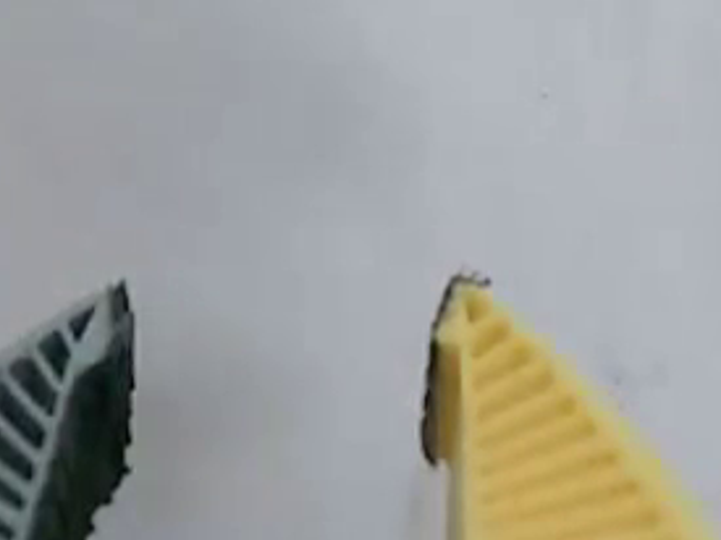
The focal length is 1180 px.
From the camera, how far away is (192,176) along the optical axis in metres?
0.201

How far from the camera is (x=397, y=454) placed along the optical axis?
194 millimetres

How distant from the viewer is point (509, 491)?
104 millimetres

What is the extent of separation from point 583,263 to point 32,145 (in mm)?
98

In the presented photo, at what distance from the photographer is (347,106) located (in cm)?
19.5

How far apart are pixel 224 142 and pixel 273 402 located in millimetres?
44

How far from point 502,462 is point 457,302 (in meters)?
0.024

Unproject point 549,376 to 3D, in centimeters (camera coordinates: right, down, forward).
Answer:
(1.8, 1.0, 11.7)

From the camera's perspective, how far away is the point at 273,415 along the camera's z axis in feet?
0.651

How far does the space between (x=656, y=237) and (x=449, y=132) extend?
35 mm

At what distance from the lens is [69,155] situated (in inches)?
8.13

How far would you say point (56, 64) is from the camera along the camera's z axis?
0.679ft

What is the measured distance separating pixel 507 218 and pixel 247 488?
62 mm

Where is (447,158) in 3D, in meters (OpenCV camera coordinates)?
(0.014, -0.018, 0.192)

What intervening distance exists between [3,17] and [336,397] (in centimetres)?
9.2

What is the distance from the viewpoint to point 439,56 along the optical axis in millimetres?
192

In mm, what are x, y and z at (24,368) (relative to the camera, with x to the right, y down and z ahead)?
(-32, 10, 113)

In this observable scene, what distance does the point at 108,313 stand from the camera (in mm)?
122
